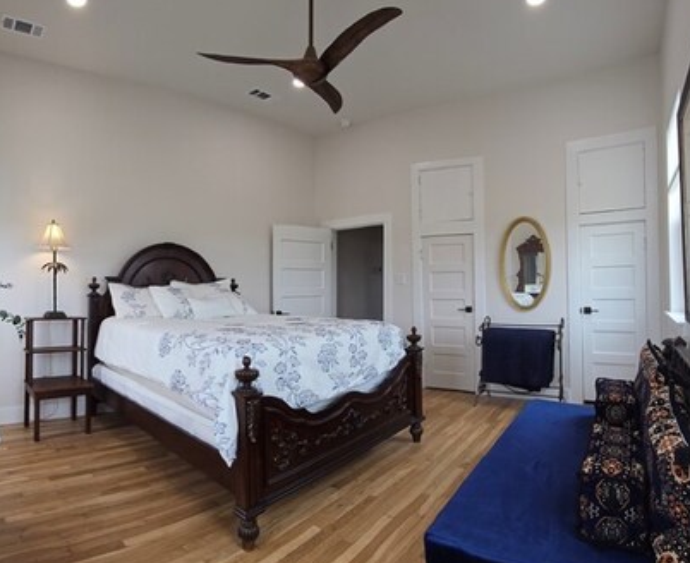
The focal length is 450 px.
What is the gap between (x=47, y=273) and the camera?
384 cm

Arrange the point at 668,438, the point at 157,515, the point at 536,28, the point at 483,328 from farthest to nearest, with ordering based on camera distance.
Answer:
the point at 483,328 > the point at 536,28 > the point at 157,515 > the point at 668,438

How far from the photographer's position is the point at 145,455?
124 inches

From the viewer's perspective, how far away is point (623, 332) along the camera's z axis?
14.8ft

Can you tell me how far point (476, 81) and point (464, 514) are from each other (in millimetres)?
4323

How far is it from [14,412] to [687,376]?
4.68 m

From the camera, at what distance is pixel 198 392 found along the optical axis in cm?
244

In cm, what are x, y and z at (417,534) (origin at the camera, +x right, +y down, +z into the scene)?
(33, 123, 229)

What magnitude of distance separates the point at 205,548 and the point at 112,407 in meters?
2.09

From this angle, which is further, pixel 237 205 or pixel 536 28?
pixel 237 205

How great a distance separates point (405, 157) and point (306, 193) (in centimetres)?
151

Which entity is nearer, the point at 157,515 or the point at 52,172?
the point at 157,515

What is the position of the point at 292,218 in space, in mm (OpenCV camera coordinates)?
(-761, -873, 6090)

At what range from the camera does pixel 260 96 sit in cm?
495

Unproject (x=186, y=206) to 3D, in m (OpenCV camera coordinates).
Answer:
(-1.81, -0.84, 4.83)

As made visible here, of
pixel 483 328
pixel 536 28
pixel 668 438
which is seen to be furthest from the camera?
pixel 483 328

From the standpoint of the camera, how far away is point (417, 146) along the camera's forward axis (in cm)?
549

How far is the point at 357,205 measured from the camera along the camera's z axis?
237 inches

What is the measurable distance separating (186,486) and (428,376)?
3348 millimetres

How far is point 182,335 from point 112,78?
10.1 ft

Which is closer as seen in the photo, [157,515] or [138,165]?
[157,515]

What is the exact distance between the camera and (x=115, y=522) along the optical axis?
7.43ft

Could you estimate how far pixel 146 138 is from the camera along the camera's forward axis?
4.49m
